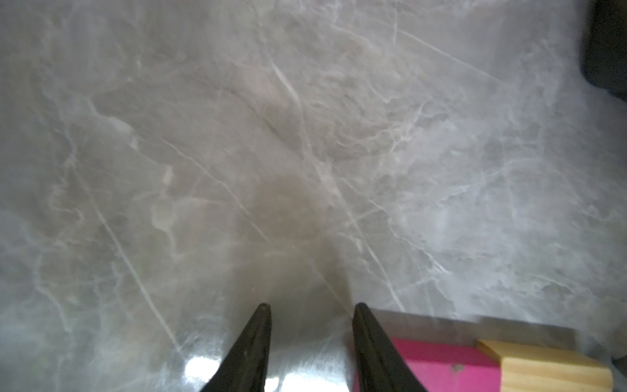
Give me the side offset to the magenta block located at (441, 366), measured from the fingertips.
right by 5.5 cm
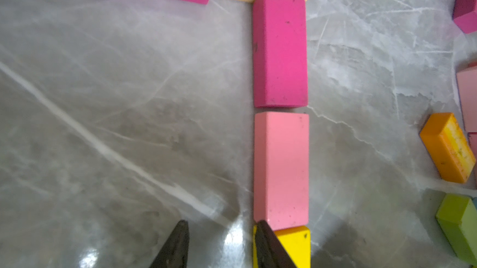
Give me the side offset to the magenta block located at (279, 49), measured from the fingertips.
right by 3.2 cm
